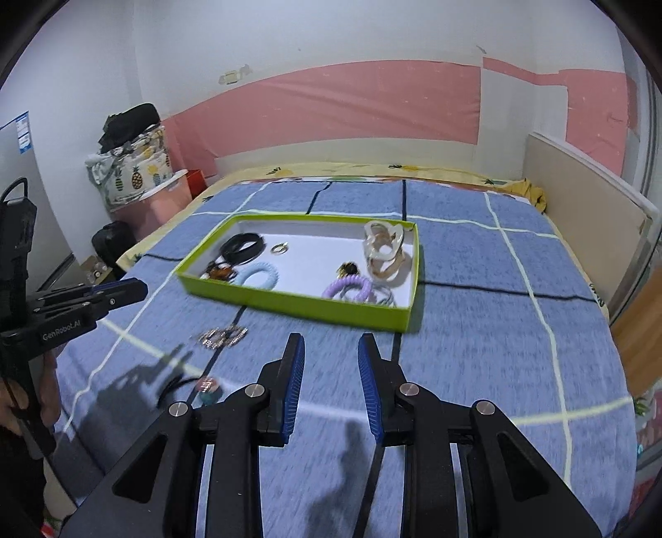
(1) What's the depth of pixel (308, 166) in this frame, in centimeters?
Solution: 146.0
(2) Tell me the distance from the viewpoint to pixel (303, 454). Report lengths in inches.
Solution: 5.9
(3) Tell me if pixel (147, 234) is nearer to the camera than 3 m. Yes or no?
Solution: yes
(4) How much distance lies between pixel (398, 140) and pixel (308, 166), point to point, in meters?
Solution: 0.566
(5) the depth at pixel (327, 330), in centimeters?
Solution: 23.5
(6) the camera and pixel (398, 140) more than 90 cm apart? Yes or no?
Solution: yes
